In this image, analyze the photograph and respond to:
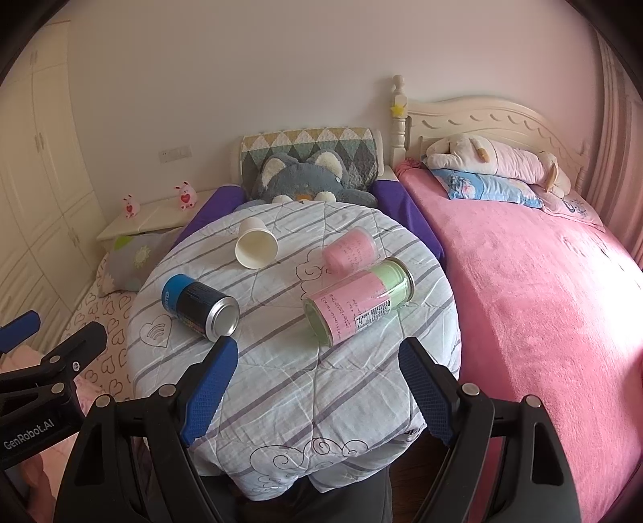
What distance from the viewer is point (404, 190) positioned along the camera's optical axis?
3.285 feet

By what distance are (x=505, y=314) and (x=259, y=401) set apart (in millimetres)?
594

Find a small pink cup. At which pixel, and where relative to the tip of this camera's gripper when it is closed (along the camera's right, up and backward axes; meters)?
[349,250], offset (0.049, 0.076, -0.238)

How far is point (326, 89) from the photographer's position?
40.55 inches

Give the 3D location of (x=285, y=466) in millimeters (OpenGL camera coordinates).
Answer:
(-33, -202, -206)

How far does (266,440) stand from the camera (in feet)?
0.713

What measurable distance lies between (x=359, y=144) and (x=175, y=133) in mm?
1114

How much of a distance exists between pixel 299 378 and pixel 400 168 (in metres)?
1.251

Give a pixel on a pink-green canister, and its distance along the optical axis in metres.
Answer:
(357, 302), 0.281 metres

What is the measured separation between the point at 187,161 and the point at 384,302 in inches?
60.76

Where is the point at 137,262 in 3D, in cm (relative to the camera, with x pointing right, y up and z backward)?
(-91.0, 7.0, -102.1)

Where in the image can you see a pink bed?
[542, 281]

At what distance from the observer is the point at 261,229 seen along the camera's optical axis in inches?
15.70

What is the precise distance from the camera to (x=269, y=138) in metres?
1.110

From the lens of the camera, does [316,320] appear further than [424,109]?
No

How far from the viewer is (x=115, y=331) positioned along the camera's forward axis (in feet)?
2.821

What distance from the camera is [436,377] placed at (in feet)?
0.261

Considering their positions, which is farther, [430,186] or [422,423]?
[430,186]

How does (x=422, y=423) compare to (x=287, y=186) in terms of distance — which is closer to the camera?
(x=422, y=423)

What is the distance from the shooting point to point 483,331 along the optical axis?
501mm

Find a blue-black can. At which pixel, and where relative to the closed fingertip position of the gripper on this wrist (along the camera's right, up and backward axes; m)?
(199, 306), offset (-0.149, -0.002, -0.160)
